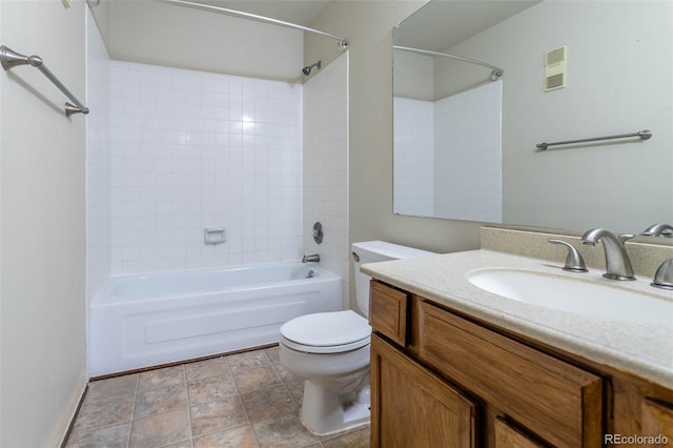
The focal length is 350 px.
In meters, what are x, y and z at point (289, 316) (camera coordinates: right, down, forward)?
(-0.32, 0.64, 2.39)

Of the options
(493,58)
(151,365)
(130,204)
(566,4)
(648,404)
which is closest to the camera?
(648,404)

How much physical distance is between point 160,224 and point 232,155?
0.80 m

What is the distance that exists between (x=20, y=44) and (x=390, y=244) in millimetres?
1639

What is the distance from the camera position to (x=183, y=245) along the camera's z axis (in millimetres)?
2797

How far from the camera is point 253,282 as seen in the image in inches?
116

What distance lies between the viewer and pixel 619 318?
771mm

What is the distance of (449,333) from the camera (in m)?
0.74

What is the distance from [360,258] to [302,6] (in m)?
2.06

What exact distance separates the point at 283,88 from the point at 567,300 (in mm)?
2802

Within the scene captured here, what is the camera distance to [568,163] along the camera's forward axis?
1.09m

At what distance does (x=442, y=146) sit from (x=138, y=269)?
237cm

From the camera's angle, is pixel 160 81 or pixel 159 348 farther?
pixel 160 81

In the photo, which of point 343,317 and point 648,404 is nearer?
point 648,404

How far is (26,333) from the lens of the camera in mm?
1078

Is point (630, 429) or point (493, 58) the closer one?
point (630, 429)

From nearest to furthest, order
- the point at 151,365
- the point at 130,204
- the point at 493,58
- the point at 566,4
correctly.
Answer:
the point at 566,4, the point at 493,58, the point at 151,365, the point at 130,204

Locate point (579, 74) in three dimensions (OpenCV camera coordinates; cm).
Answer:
(74, -46, 105)

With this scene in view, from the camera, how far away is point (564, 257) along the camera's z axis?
40.9 inches

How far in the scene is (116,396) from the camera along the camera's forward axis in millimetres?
1747

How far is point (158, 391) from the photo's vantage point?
1.80 meters

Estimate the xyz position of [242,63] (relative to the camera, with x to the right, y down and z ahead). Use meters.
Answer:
(-0.79, -1.35, 2.92)

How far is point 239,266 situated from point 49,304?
5.54 ft
